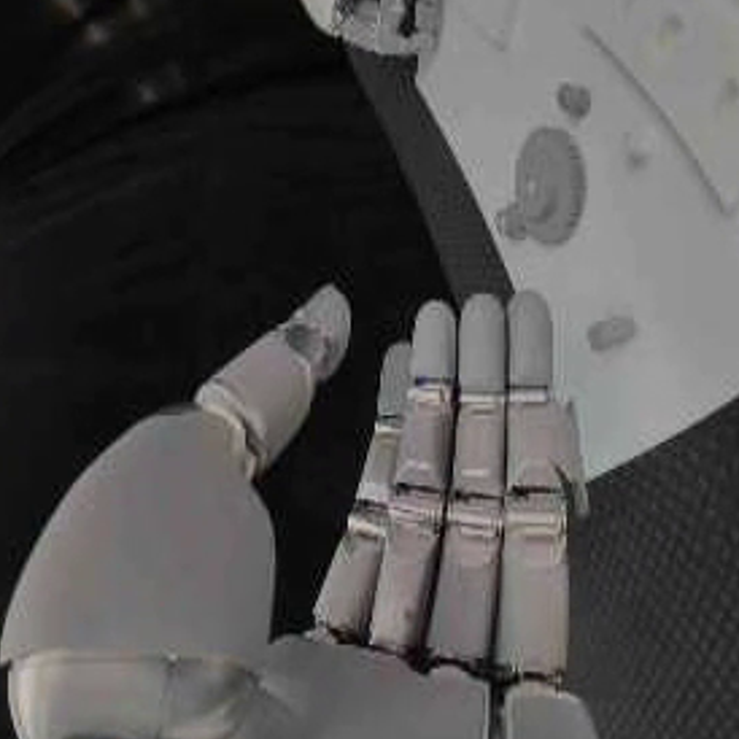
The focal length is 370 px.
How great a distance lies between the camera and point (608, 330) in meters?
0.176

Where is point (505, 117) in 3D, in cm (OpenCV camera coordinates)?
(11.0, -15.7, 26.0)

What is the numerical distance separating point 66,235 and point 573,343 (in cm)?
129.9

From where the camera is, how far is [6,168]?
3.058ft

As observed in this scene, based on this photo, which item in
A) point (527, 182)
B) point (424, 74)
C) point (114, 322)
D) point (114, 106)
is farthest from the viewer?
point (114, 106)

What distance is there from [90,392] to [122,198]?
1.884ft

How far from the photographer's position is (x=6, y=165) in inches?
36.36

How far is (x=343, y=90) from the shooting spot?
1.236 meters

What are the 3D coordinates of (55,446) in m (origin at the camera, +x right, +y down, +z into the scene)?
(-0.698, 0.119, 0.612)

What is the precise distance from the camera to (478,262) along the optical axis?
0.367 meters

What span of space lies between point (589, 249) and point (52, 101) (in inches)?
62.35

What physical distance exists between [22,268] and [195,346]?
0.739 metres

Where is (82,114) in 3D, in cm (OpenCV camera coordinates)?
(-99.7, -81.2, 97.3)

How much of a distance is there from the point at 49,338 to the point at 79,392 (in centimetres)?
20.5

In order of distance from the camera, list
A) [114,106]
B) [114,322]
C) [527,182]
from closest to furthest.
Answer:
[527,182], [114,322], [114,106]

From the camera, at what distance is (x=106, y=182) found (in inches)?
38.80

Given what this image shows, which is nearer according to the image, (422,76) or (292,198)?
(422,76)

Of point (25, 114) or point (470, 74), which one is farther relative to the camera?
point (25, 114)

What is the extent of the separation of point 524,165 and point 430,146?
220mm

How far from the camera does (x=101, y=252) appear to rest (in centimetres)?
85.6

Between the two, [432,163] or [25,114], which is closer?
[432,163]

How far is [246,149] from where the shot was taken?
1.070 m

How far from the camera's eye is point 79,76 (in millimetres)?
876
